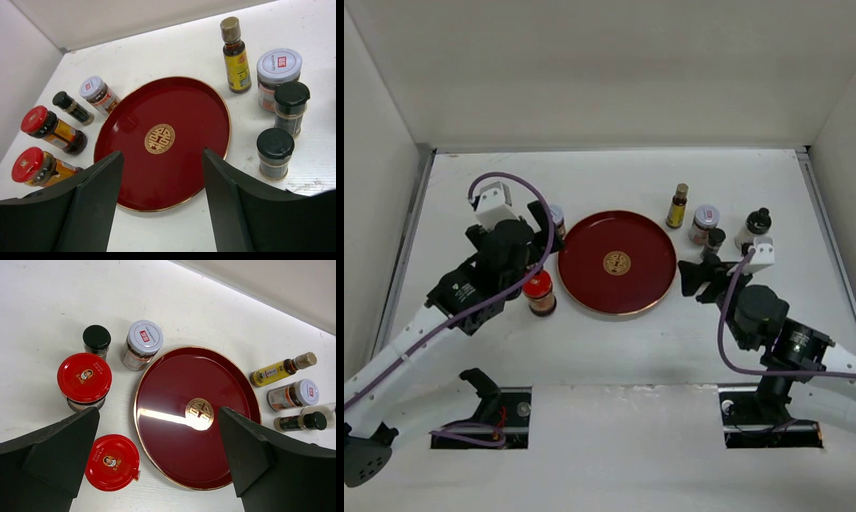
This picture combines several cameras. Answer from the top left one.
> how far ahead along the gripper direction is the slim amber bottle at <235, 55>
Close to 22.9 cm.
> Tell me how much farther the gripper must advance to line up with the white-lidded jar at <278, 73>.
17.1 cm forward.
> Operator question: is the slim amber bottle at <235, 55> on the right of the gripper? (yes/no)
yes
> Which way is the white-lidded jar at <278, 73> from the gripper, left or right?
I'm going with right.
